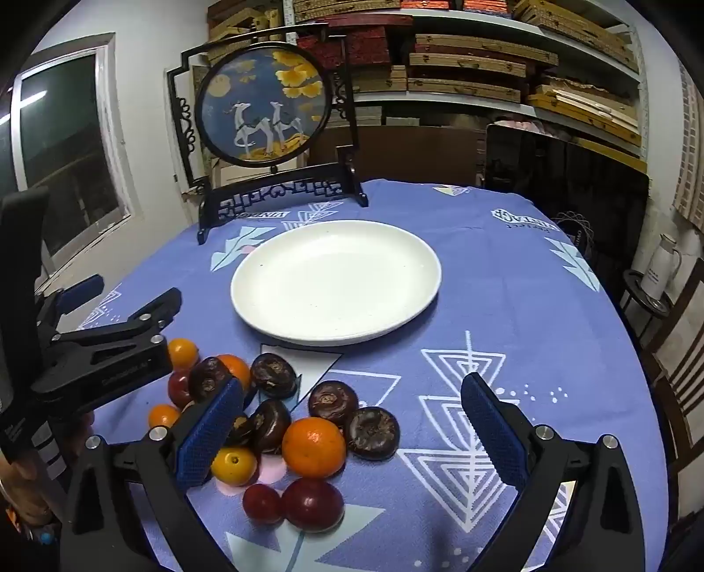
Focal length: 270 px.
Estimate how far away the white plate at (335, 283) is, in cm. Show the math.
True span ~ 24.3 cm
Edges: (230, 293), (441, 273)
Span in the image = sqrt((441 - 230)**2 + (293 - 273)**2) = 212 px
Distance from the camera = focal length * true span / span in the image = 270 * 24.3 / 212 = 30.9 cm
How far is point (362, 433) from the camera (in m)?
0.17
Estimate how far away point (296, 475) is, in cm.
16.6
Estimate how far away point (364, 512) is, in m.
0.14
